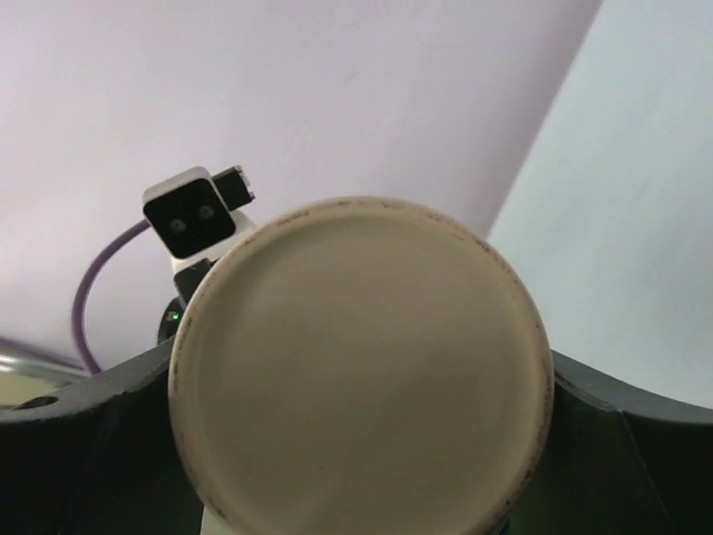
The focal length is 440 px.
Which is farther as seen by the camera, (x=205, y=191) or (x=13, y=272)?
(x=13, y=272)

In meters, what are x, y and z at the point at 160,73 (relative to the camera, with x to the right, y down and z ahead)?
(-0.287, -0.283, 0.618)

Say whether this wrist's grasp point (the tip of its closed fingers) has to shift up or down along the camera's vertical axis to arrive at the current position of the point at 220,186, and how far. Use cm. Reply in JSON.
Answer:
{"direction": "up", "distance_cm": 6.7}

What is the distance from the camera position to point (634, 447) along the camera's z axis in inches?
1.25

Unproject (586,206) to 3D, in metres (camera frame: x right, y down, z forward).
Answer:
(0.256, -0.073, 0.493)

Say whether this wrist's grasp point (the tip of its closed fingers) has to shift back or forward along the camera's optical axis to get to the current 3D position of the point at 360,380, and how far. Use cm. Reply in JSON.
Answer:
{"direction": "back", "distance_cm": 6.3}

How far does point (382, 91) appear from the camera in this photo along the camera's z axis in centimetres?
65.7

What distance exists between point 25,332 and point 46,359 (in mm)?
58

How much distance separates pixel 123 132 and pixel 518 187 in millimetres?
596

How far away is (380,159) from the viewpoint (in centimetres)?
69.4

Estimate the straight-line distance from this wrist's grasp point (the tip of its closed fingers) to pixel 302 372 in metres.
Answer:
0.06

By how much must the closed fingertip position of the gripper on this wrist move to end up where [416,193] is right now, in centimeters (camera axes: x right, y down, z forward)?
(9.1, -14.4, 57.0)

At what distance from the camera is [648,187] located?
0.41m

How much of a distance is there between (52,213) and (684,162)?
82.4cm

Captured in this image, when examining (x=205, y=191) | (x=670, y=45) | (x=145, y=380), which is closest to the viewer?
(x=145, y=380)

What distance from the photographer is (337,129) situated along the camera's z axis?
67.1 cm

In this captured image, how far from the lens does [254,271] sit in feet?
0.29

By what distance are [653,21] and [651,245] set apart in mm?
276

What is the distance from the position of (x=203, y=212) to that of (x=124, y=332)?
0.61 meters

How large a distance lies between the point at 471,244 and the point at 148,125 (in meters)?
0.68

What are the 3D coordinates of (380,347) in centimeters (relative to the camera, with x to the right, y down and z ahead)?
(0.4, 1.6, 9.1)

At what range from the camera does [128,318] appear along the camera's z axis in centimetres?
74.4

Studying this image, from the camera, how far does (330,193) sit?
706 mm

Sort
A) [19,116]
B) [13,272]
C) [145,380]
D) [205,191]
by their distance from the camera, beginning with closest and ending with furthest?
[145,380] < [205,191] < [19,116] < [13,272]

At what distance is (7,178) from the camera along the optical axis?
648 mm

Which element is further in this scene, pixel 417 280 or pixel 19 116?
pixel 19 116

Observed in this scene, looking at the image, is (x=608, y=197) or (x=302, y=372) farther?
(x=608, y=197)
